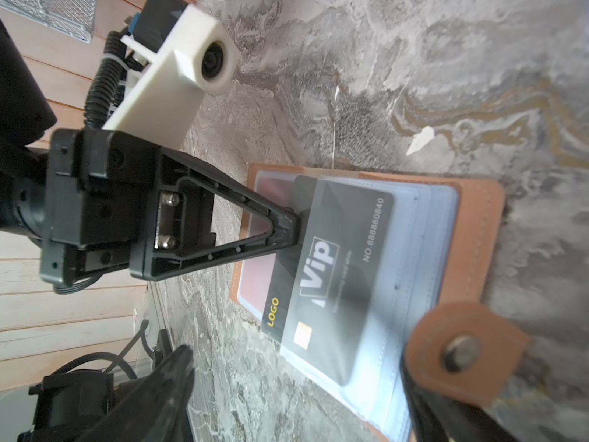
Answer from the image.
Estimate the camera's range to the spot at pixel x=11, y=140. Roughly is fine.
130 mm.

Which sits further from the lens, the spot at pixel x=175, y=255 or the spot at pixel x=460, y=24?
The spot at pixel x=175, y=255.

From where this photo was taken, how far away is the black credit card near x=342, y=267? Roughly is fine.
116 mm.

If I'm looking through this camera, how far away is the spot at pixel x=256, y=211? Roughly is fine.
131 mm.

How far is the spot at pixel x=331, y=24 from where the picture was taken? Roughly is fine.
151 mm.

